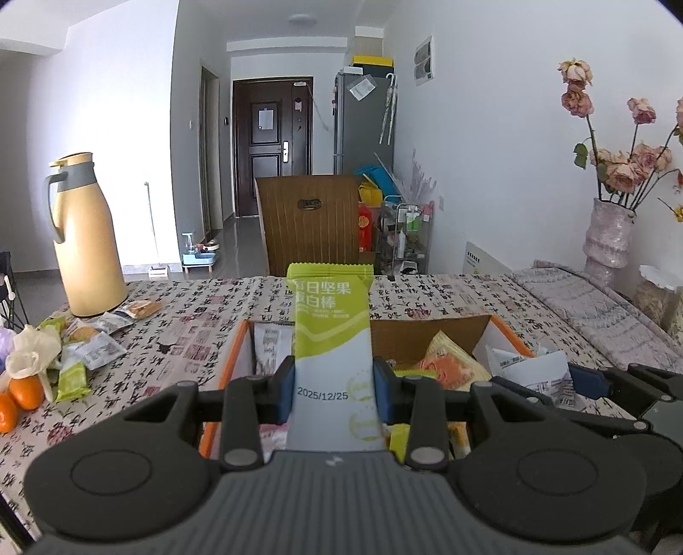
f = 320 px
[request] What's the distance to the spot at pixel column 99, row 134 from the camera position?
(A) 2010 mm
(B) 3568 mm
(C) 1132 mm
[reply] A
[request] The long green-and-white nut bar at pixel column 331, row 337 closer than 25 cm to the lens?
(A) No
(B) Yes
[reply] B
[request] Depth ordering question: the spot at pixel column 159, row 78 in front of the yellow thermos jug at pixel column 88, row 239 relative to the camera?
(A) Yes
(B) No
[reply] B
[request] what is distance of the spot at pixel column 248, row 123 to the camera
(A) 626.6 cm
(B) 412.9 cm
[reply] B
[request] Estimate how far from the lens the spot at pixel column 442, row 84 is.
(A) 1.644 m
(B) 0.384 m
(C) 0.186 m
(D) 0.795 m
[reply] A
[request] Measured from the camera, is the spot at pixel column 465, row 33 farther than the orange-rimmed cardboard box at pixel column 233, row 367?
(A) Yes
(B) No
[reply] A
